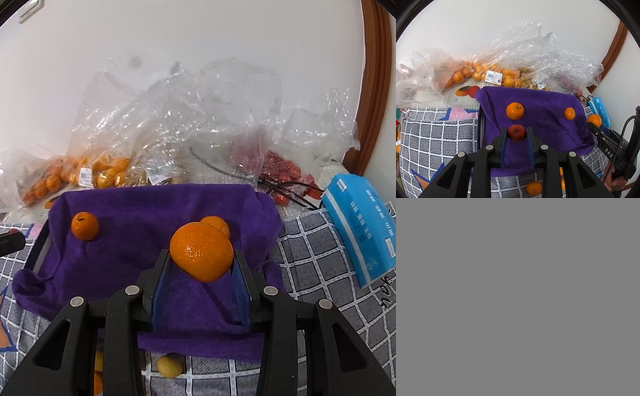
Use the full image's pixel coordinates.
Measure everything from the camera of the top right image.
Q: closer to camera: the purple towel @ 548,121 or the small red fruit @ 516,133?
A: the small red fruit
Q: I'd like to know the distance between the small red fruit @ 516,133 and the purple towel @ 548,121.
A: 171 millimeters
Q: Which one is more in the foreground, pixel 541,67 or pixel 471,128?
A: pixel 471,128
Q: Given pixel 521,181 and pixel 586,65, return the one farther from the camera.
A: pixel 586,65
